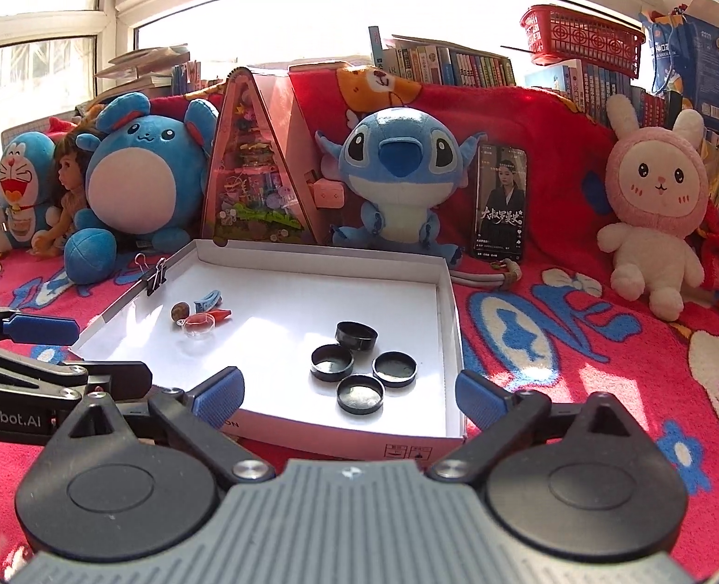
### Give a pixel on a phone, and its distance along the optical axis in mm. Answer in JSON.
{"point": [501, 200], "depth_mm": 435}

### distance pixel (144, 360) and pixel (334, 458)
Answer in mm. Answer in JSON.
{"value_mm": 184}

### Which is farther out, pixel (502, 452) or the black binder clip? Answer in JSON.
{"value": "black binder clip"}

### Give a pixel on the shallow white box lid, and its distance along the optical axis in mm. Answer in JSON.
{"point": [452, 316], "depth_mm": 281}

